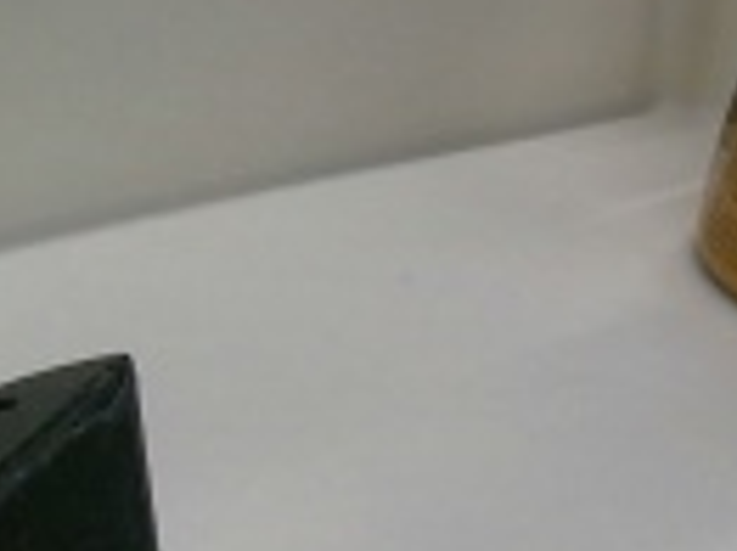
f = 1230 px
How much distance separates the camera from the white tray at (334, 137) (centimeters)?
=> 31.2 cm.
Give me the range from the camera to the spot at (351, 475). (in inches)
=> 8.8 in.
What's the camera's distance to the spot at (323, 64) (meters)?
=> 0.305 m.
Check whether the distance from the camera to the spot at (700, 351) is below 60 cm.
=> Yes.
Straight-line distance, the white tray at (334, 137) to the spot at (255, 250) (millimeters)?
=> 42 mm.
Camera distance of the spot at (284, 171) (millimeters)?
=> 310 mm.
